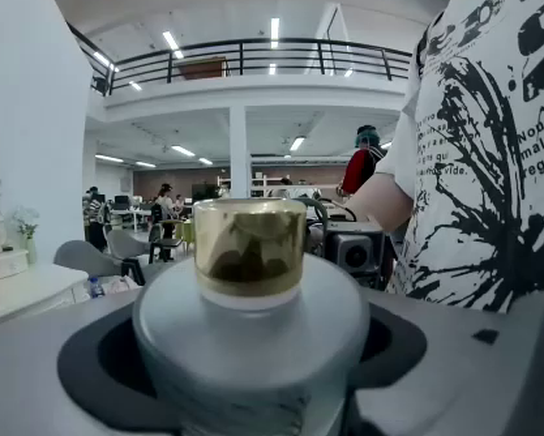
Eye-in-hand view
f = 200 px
The camera's distance to the small bottle seen at [251, 351] comes out to 0.2 feet.
The surface at [240, 47] and the small bottle seen at [251, 351] sit about 12.3 feet from each other.
The surface at [116, 101] sits 7.4 feet from the camera.
